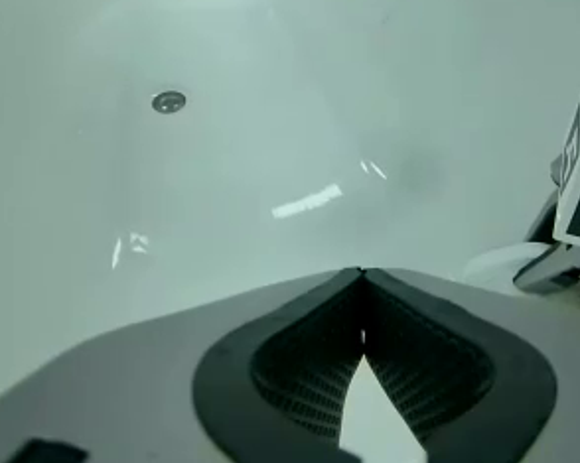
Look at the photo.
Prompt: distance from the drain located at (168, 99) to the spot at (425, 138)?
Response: roughly 19.3 in

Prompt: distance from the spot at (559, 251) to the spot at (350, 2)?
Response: roughly 22.5 in

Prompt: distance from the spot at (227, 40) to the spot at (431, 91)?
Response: roughly 21.3 in

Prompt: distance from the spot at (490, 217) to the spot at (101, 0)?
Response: roughly 40.7 in

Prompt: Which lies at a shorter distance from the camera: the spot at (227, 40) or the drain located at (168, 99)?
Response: the drain located at (168, 99)

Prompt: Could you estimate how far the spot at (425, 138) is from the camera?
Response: roughly 16.0 in

